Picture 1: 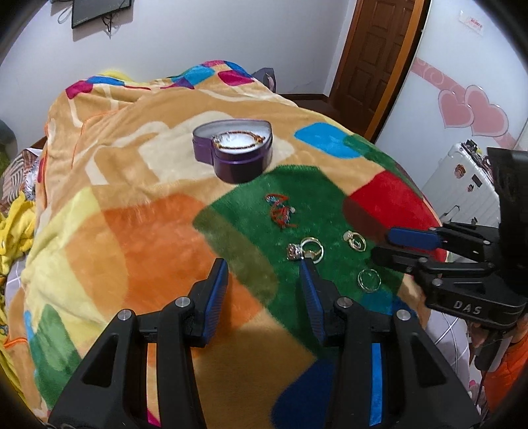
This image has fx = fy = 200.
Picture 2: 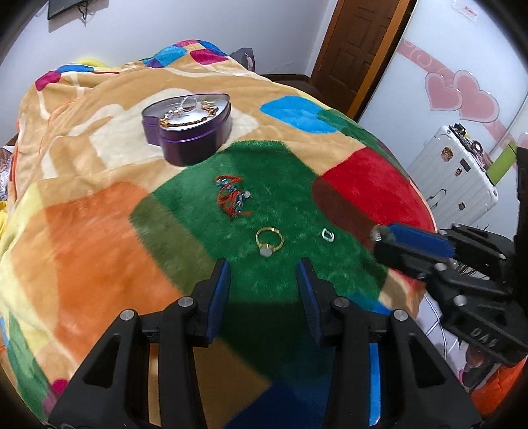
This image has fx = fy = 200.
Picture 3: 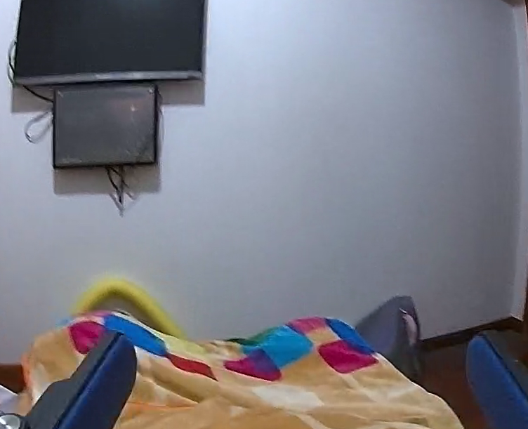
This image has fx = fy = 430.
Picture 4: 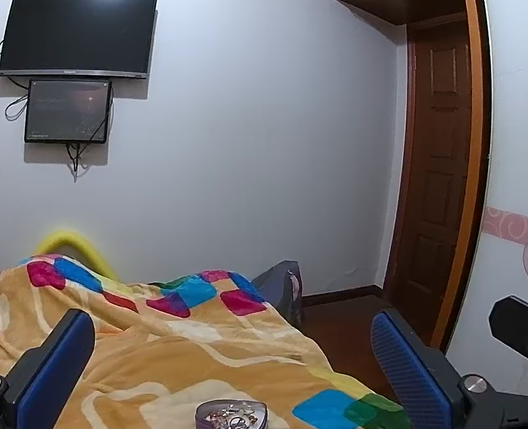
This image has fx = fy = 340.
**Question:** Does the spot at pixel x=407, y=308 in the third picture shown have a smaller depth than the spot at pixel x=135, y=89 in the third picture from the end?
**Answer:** no

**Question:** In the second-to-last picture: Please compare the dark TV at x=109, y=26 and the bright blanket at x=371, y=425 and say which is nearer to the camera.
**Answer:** bright blanket

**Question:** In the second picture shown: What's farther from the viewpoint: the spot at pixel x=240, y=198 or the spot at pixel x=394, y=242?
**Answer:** spot at pixel x=240, y=198

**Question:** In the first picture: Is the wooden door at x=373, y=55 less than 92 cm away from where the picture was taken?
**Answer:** no

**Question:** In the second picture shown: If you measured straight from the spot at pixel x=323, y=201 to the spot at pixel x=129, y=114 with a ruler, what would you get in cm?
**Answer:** 26.4

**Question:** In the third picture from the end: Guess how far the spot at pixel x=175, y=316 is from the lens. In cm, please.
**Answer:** 6.7

